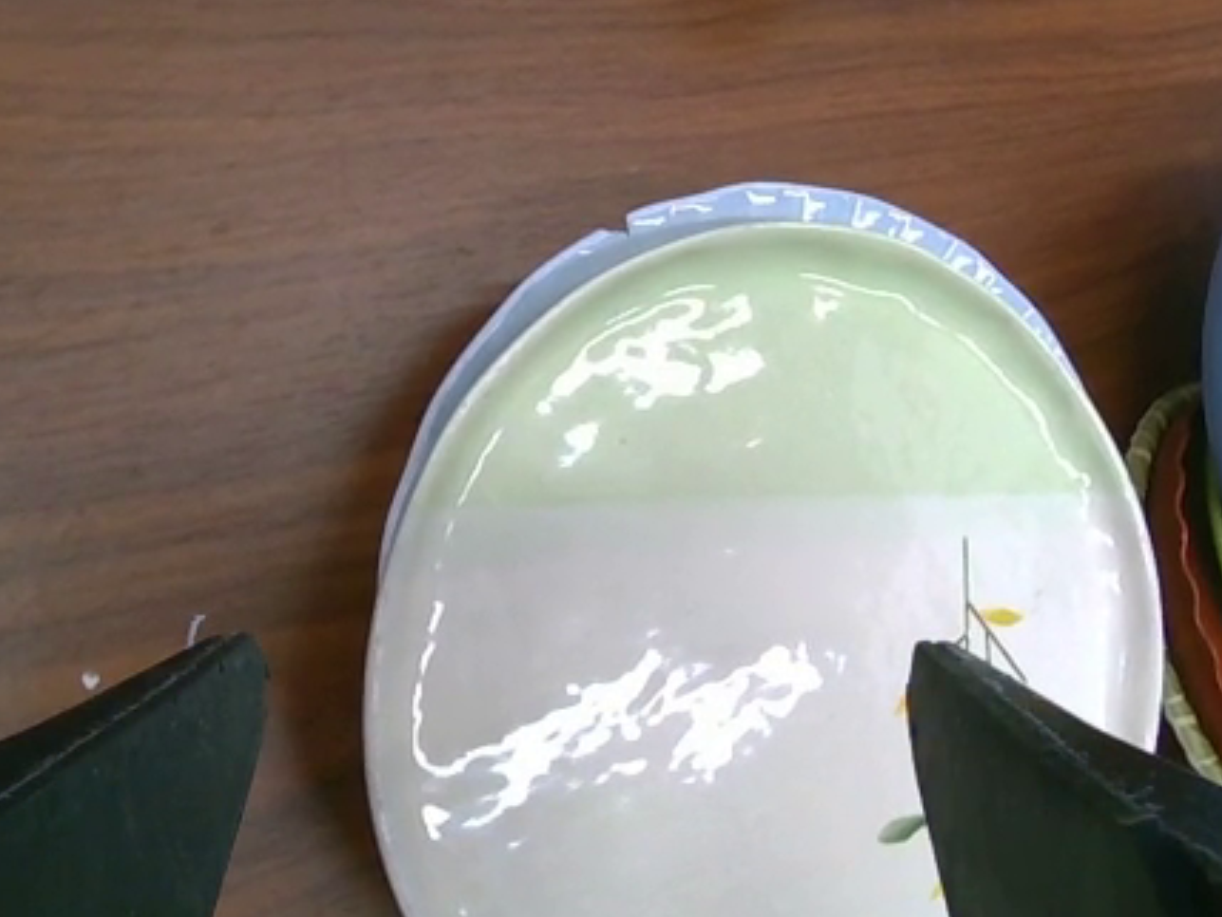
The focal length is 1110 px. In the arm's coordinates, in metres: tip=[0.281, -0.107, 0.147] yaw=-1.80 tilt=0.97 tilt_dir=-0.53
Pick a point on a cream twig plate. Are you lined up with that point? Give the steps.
Cream twig plate: pixel (744, 664)
Going straight down, the gripper lands at: (439, 624)
Offset right in the image ≈ 0.071 m
Offset up in the image ≈ -0.011 m
Image right, in the arm's axes = (cos(yaw), sin(yaw)) = (cos(-1.80), sin(-1.80)) = (-0.227, -0.974)
Image up, in the arm's axes = (-sin(yaw), cos(yaw)) = (0.974, -0.227)
Move = offset right × image right + offset up × image up = 0.071 × (-0.227, -0.974) + (-0.011) × (0.974, -0.227) = (-0.027, -0.067) m
Goal = tip + move = (0.281, -0.107) + (-0.027, -0.067) = (0.254, -0.174) m
Distance to move = √((-0.027)² + (-0.067)²) = 0.072 m
Lined up (within 0.02 m)? 0.072 ≥ 0.02, so no
